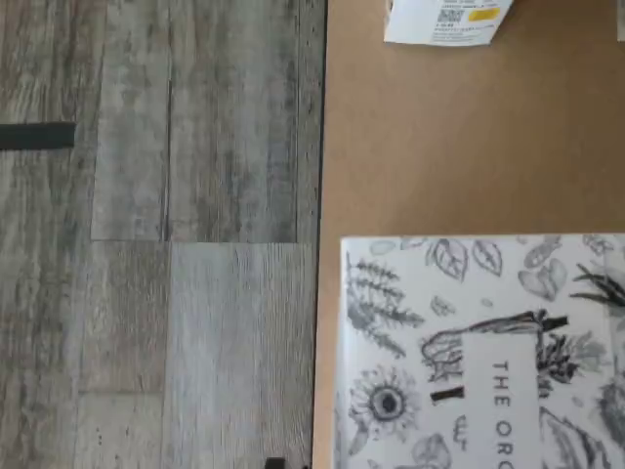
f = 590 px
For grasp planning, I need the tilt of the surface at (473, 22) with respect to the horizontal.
roughly 89°

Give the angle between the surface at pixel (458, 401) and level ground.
roughly 7°

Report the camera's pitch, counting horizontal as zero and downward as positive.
roughly 81°

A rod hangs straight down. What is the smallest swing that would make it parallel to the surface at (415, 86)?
roughly 90°

